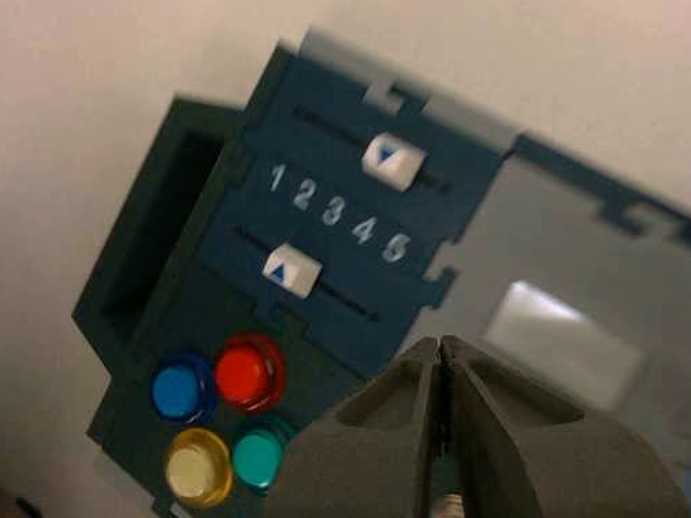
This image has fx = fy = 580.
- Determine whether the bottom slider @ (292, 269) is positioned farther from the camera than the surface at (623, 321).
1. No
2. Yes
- 2
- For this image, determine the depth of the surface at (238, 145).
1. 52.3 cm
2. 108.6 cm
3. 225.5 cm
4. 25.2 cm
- 4
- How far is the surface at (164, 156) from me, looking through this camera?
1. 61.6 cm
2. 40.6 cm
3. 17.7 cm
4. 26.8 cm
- 4
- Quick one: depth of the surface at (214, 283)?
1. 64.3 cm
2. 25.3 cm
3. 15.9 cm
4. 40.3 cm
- 2
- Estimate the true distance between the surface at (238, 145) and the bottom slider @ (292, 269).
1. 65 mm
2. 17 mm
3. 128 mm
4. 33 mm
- 1
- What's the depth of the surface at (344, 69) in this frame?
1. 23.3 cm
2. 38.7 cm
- 1
